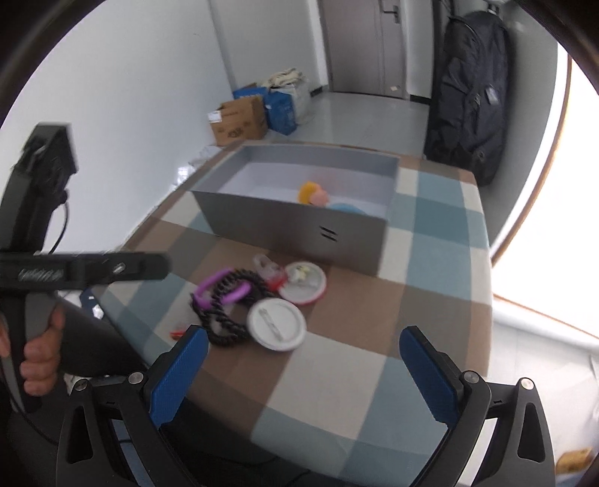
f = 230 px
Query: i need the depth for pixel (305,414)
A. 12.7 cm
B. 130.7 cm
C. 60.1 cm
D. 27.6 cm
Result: A
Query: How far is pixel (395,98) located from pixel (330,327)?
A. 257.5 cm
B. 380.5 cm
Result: A
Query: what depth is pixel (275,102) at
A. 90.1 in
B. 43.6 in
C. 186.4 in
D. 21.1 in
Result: B
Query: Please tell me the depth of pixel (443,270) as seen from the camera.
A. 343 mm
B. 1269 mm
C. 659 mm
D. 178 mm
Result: D
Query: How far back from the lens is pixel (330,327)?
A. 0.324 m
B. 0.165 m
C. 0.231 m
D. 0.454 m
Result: B
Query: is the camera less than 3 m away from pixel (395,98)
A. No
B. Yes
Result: B
